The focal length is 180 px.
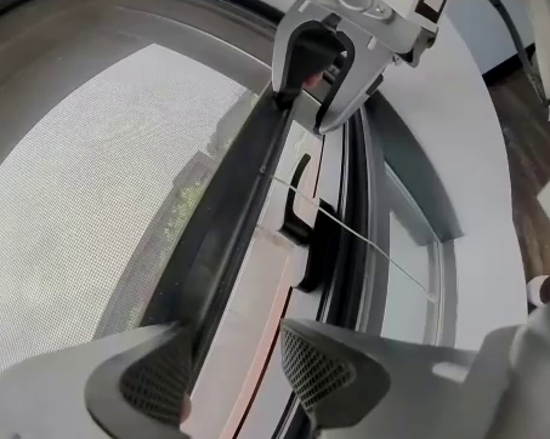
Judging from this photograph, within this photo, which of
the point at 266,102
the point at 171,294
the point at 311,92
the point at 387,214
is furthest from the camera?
the point at 311,92

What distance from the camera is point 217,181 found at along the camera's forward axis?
0.422 ft

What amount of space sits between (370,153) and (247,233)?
0.252 meters

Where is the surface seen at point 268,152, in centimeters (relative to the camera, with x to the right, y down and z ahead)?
(-0.4, -6.0, 16.1)

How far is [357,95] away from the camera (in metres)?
0.135

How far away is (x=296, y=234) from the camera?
0.205 metres

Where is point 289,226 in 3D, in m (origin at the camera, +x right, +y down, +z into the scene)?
(0.016, 0.007, 0.201)

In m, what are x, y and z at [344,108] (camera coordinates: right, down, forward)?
(0.062, -0.095, 0.147)

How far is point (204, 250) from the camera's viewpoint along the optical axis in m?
0.113

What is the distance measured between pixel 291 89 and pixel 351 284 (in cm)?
20.9

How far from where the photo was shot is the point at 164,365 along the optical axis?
0.200ft

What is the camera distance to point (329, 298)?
0.567 ft

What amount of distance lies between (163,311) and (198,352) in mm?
36

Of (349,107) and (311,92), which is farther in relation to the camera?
(311,92)

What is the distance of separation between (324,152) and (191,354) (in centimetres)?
35.2

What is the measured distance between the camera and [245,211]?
0.135 metres

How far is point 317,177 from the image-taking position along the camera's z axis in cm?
31.2

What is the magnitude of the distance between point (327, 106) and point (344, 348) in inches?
7.07

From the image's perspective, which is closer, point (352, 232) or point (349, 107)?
point (349, 107)

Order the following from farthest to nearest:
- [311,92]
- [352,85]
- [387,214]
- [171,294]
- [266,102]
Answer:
[311,92] → [387,214] → [266,102] → [352,85] → [171,294]

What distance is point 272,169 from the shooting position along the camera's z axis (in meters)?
0.157

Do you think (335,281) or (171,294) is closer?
(171,294)

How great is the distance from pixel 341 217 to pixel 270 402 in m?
0.218
